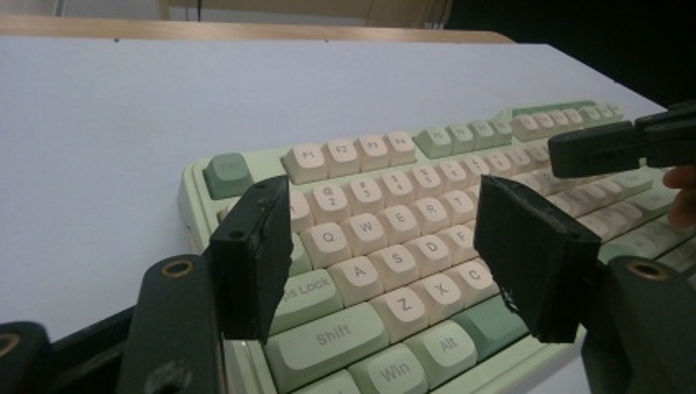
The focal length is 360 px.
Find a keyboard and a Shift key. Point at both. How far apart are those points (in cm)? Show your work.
Keyboard: pixel (394, 324), depth ≈ 12.8 cm
Shift key: pixel (311, 350), depth ≈ 11.4 cm
Offset across the image ≈ 2.9 cm
Depth offset = 12.8 - 11.4 = 1.4 cm
Total distance = √(offset across the image² + depth offset²) = √(2.9² + 1.4²) = 3.2 cm
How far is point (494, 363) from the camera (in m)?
0.132
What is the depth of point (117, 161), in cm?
19.7
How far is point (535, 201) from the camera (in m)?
0.084
